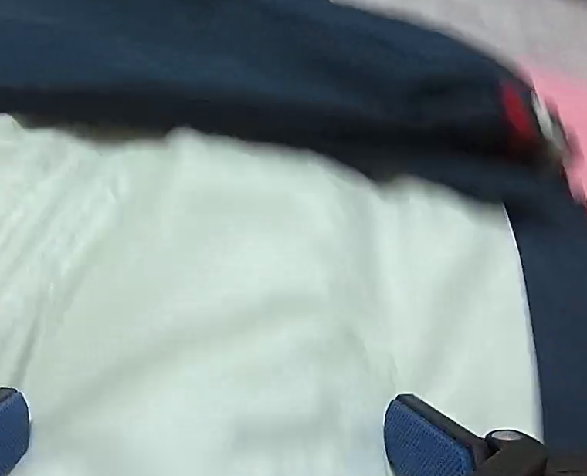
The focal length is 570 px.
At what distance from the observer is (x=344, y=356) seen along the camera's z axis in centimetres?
17.1

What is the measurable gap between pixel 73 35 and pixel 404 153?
0.656ft

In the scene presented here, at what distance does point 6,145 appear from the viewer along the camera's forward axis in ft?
0.798

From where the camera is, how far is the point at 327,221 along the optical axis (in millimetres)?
225

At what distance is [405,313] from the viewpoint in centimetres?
19.1

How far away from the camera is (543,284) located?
20.6 cm

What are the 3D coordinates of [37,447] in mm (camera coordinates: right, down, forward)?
(-63, 52, 127)

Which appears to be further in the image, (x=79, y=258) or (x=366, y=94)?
(x=366, y=94)

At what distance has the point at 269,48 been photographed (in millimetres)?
324

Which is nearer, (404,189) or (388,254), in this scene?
(388,254)

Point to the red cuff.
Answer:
(517, 104)

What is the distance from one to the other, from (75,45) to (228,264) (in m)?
0.184

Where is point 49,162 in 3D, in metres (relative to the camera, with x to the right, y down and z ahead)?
(-0.107, -0.035, 0.238)

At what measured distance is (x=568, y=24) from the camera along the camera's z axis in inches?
26.24

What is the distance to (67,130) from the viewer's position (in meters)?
0.259

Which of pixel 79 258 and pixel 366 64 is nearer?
pixel 79 258

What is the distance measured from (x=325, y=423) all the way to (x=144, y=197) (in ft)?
0.397

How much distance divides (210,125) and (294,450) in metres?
0.164
